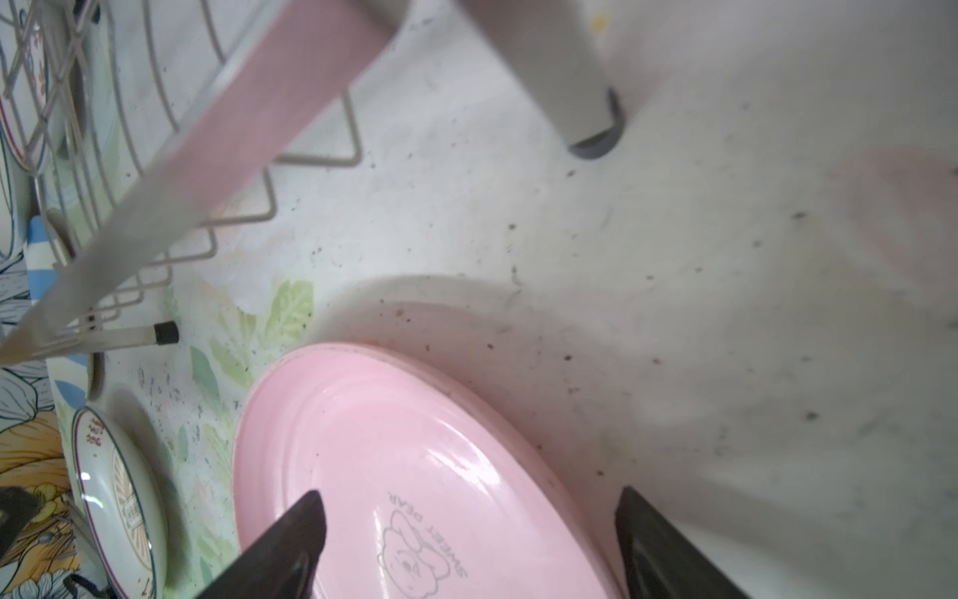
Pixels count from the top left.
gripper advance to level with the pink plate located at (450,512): 1.0 inches
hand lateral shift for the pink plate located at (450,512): left 0.3 inches
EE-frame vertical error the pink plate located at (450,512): down 1.6 inches
